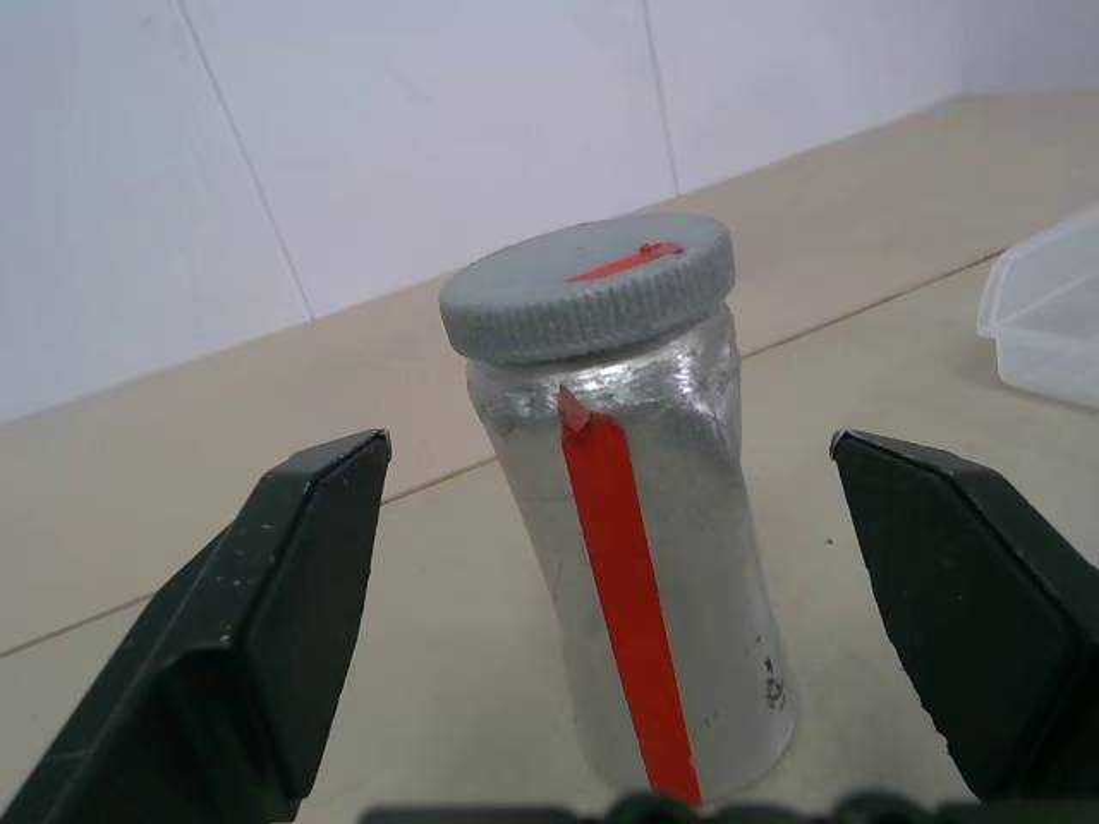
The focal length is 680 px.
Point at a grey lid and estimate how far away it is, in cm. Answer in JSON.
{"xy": [589, 289], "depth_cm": 9.5}
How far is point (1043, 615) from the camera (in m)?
0.06
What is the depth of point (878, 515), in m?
0.09
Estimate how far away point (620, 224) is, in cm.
11.9
